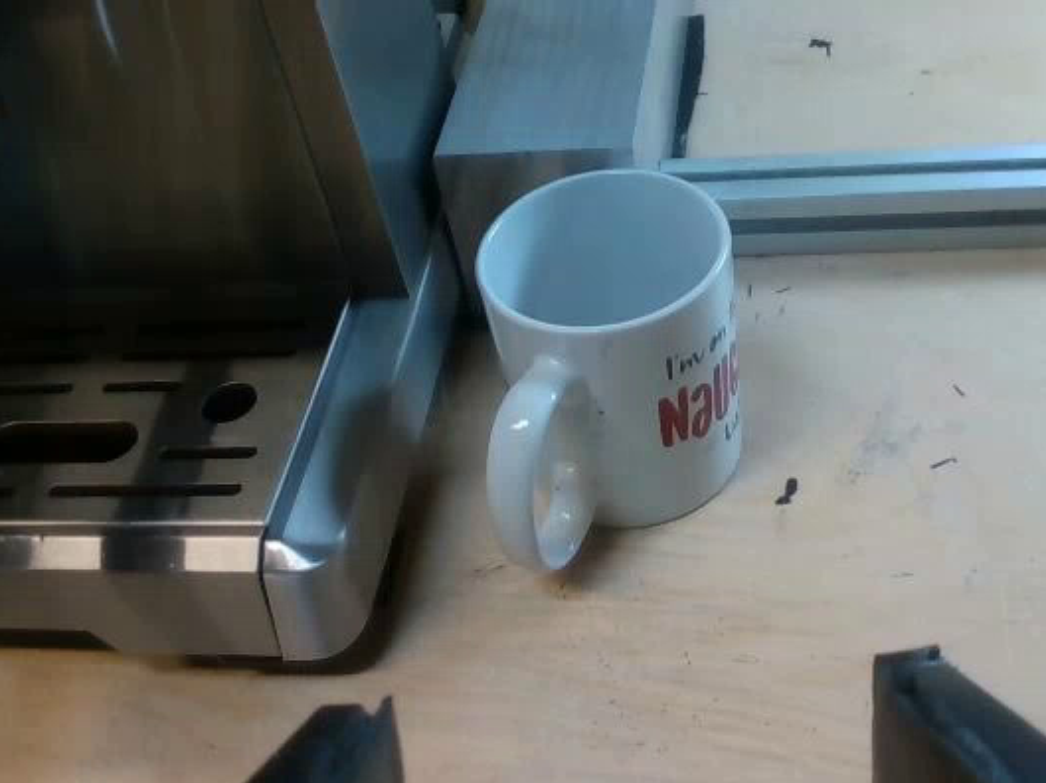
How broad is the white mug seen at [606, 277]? Looks like 3.0in.
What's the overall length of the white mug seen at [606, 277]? That's around 4.7in.
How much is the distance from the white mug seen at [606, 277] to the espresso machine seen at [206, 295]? It's about 5.9in.
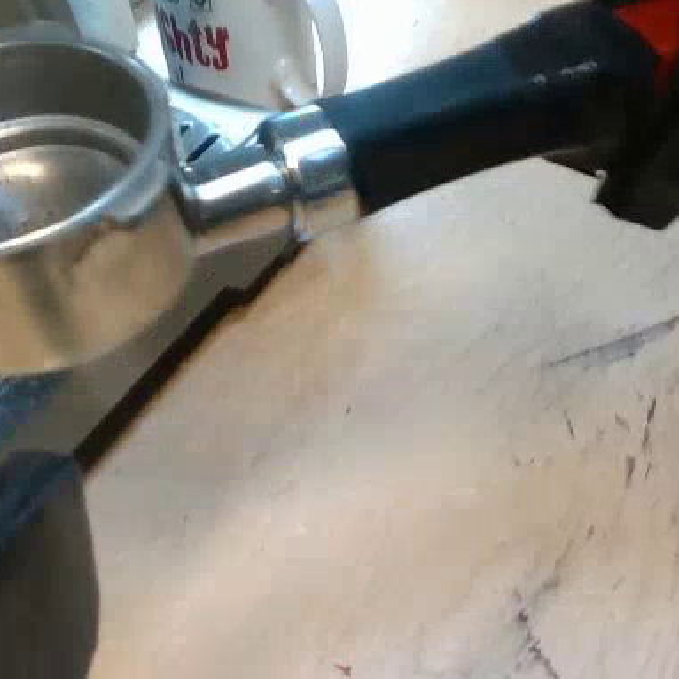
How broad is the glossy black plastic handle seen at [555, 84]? Looks like 1.0in.
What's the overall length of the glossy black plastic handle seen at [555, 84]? That's around 2.6in.
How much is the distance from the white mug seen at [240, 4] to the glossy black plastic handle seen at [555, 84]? It's about 12.7in.
